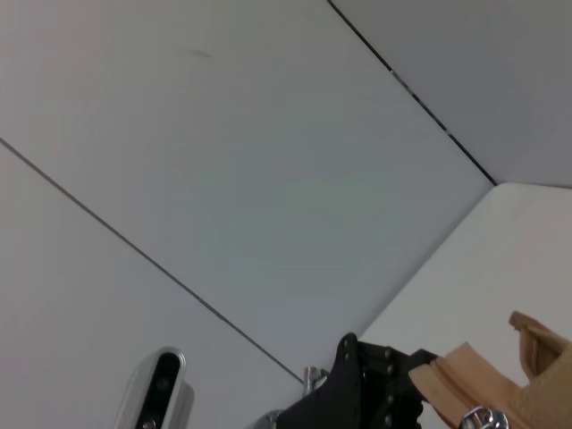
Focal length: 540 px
What is the depth value of the spot at pixel 295,182, in cm? Answer in JSON.
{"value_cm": 72.5}
How far from the camera would you say the spot at pixel 337,281 is, in cm? Answer in JSON.
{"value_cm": 75.9}
Let me know the depth of the spot at pixel 198,414. Answer in cm. Answer in JSON.
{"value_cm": 72.5}
The spot at pixel 295,182 to the spot at pixel 65,310, how far, in cm? Answer in JSON.
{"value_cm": 32.9}
From the spot at pixel 198,414, how far is the spot at pixel 337,281, in cm? Answer in JSON.
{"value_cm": 25.6}
How far back from the lens is the spot at pixel 169,147, in cm? Answer in JSON.
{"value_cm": 67.7}
Give the depth of the spot at pixel 65,310 relative to the camera. Answer in cm. Answer in JSON.
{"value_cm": 67.0}
Can you tell how far the spot at pixel 339,138 is from the camera, in cm? Answer in JSON.
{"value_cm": 73.3}
